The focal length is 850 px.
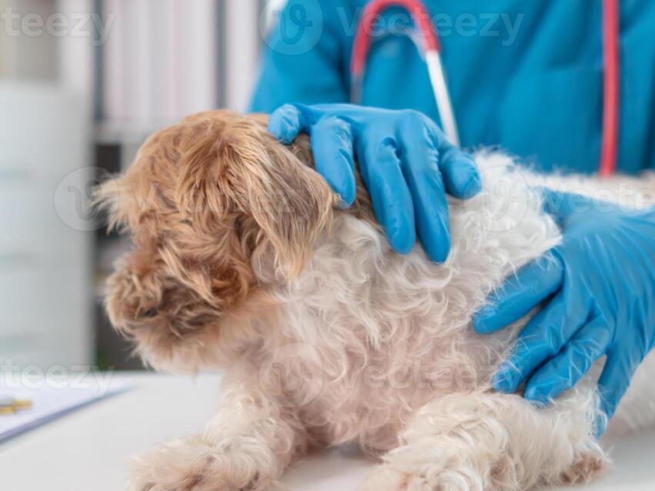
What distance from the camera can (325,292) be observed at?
0.83 metres

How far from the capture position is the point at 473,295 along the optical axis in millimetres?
848

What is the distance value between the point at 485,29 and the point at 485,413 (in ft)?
2.98

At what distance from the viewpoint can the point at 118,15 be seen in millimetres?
3158

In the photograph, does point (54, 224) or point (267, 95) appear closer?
point (267, 95)

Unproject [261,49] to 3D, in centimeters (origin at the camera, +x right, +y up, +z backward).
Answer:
(-23, 68, -293)

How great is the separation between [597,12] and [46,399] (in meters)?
1.10

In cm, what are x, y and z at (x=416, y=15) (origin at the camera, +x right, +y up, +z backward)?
(15, 40, -146)

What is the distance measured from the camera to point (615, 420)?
3.29 feet

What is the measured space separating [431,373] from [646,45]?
2.73ft

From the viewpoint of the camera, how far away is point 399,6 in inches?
60.5

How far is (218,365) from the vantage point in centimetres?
93

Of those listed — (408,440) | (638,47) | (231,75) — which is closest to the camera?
(408,440)

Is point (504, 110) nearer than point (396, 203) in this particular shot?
No

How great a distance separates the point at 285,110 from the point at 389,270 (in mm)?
191

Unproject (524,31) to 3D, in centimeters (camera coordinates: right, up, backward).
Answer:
(35, 38, -150)

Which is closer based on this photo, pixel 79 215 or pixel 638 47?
pixel 638 47

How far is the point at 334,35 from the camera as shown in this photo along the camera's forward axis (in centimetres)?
161

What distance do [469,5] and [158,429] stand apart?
3.08ft

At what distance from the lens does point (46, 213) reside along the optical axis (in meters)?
3.06

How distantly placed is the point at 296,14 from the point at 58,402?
0.86m

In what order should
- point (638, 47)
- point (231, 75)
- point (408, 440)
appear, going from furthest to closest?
point (231, 75) > point (638, 47) > point (408, 440)

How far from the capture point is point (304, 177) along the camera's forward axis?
79cm
